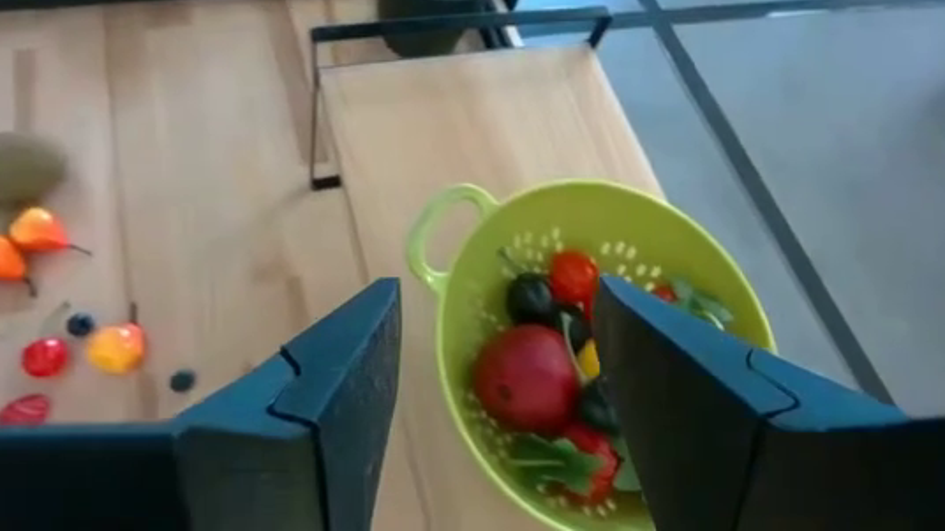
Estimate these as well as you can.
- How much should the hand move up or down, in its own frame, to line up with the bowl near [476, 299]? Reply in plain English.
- The gripper's vertical error to the bowl near [476, 299], expressed in its own frame, is 3.2 inches down.
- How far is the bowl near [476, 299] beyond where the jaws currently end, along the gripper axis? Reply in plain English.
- The axial distance from the jaws to the bowl near [476, 299] is 6.0 inches.
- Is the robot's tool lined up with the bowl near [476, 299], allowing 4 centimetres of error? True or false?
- False.
